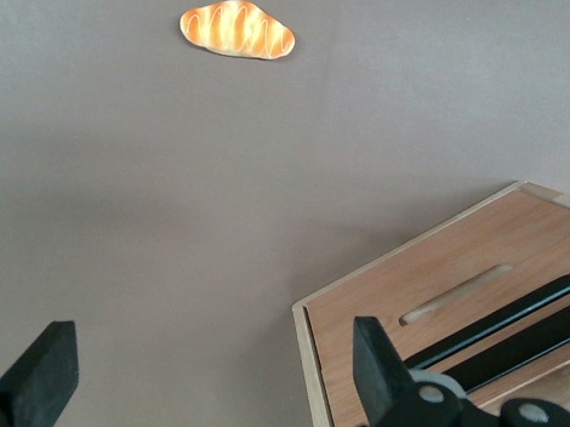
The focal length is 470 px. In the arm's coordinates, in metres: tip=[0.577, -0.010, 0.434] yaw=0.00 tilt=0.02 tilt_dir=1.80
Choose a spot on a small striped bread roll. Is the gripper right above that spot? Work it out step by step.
Small striped bread roll: at (237, 32)
Spot straight below the gripper: (237, 145)
Gap right in the image ≈ 0.002 m
Gap up in the image ≈ 0.134 m
Image right, in the arm's axes = (cos(yaw), sin(yaw)) = (cos(0.00), sin(0.00)) = (1.000, 0.000)
Image up, in the arm's axes = (-sin(yaw), cos(yaw)) = (0.000, 1.000)
Move = gap right * image right + gap up * image up = 0.002 * (1.000, 0.000) + 0.134 * (0.000, 1.000) = (0.002, 0.134) m
New position = tip + move = (0.577, -0.010) + (0.002, 0.134) = (0.579, 0.124) m
Length of the move = sqrt(0.002^2 + 0.134^2) = 0.134 m
Lined up (within 0.02 m)? 0.134 >= 0.02, so no
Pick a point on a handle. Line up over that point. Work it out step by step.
Handle: at (535, 314)
Spot straight below the gripper: (237, 145)
Gap right in the image ≈ 0.236 m
Gap up in the image ≈ -0.104 m
Image right, in the arm's axes = (cos(yaw), sin(yaw)) = (cos(0.00), sin(0.00)) = (1.000, 0.000)
Image up, in the arm's axes = (-sin(yaw), cos(yaw)) = (0.000, 1.000)
Move = gap right * image right + gap up * image up = 0.236 * (1.000, 0.000) + (-0.104) * (0.000, 1.000) = (0.236, -0.104) m
New position = tip + move = (0.577, -0.010) + (0.236, -0.104) = (0.813, -0.114) m
Length of the move = sqrt(0.236^2 + (-0.104)^2) = 0.258 m
Lined up to begin with (within 0.02 m)? 0.258 >= 0.02, so no
